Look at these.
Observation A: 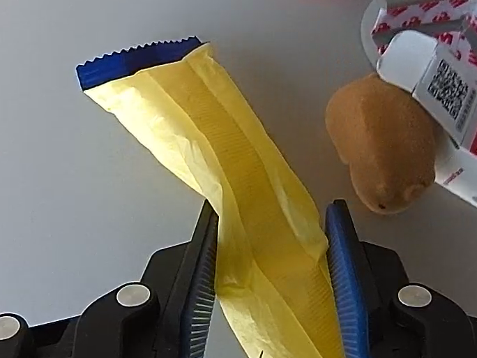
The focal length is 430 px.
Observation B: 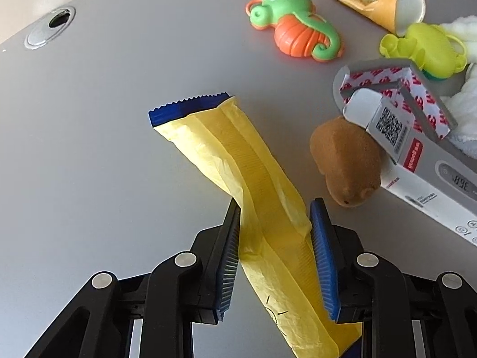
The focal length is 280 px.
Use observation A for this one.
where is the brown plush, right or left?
right
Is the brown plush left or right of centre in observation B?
right
